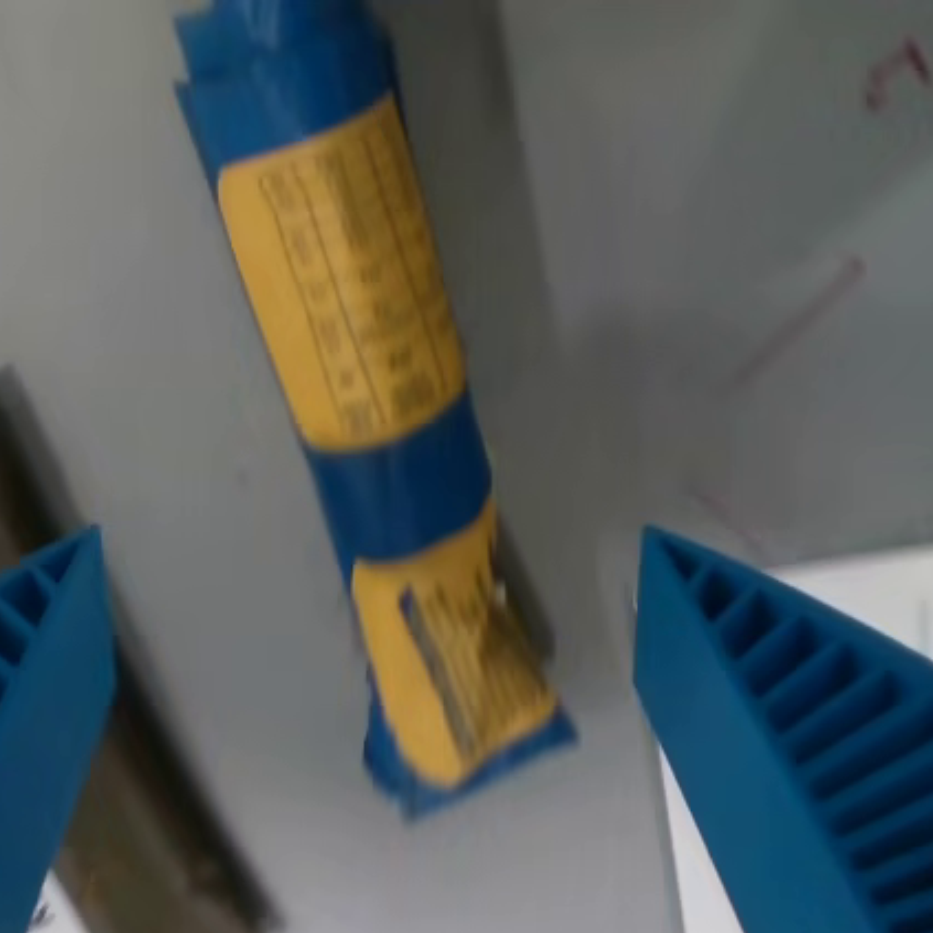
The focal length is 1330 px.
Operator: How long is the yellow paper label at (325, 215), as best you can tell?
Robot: 4.9 cm
